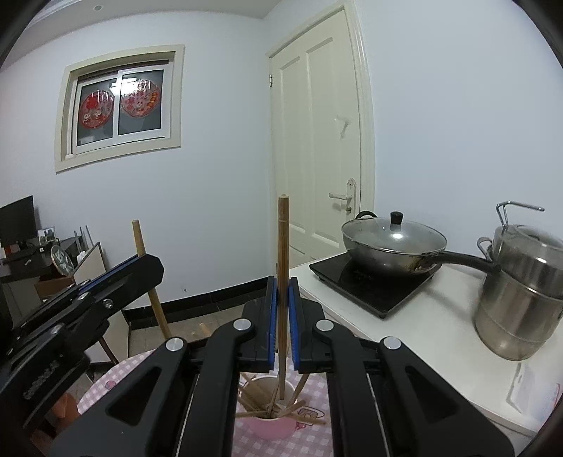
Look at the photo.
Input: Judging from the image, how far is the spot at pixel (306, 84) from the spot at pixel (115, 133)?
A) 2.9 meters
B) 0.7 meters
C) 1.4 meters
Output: C
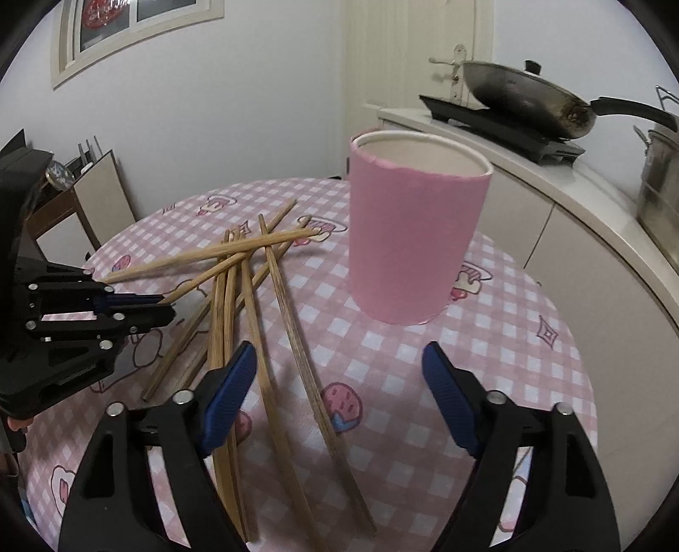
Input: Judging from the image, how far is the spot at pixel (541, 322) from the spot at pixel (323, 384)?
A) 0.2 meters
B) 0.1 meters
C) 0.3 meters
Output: A
